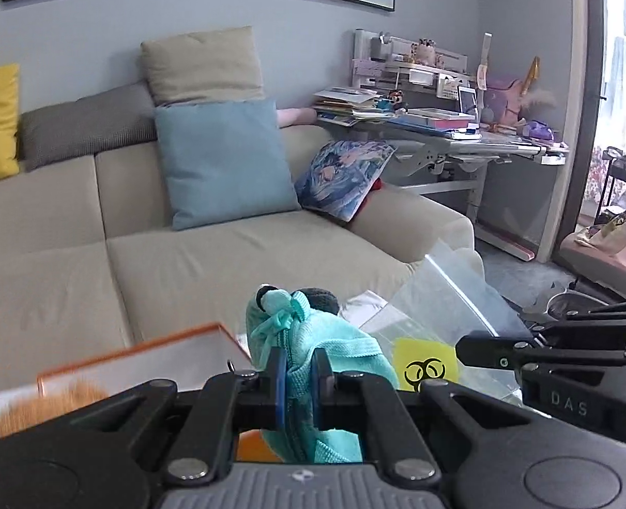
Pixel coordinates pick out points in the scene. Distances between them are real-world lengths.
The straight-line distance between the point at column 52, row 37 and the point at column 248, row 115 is 78.8 cm.
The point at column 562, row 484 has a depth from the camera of 4.5 cm.
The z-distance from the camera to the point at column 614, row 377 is 11.2 cm.
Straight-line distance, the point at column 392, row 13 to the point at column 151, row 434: 202.9 cm.
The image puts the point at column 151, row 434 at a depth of 6.9 cm.
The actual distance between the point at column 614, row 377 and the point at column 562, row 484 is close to 10.4 cm.
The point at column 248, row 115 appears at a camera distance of 123.9 cm.
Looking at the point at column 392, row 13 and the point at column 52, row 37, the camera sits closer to the point at column 52, row 37.
